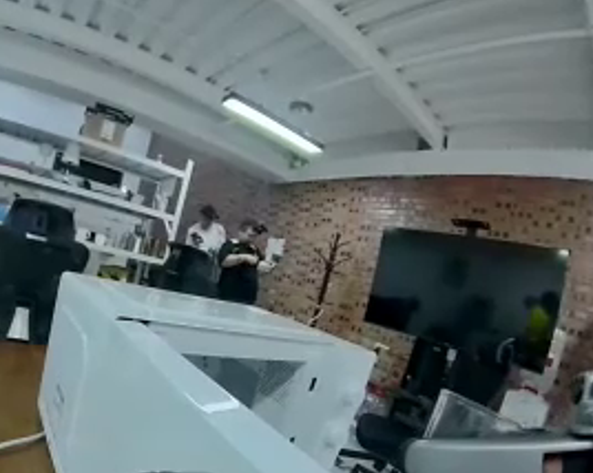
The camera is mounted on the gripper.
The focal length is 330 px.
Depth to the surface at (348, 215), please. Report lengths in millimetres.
3959 millimetres

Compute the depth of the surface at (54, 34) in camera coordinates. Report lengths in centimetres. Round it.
219 centimetres

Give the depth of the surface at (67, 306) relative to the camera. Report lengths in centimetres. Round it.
36 centimetres

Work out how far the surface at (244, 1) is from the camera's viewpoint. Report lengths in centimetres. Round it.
222 centimetres

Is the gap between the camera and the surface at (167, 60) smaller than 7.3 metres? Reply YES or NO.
YES

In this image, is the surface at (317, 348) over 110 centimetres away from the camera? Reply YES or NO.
NO

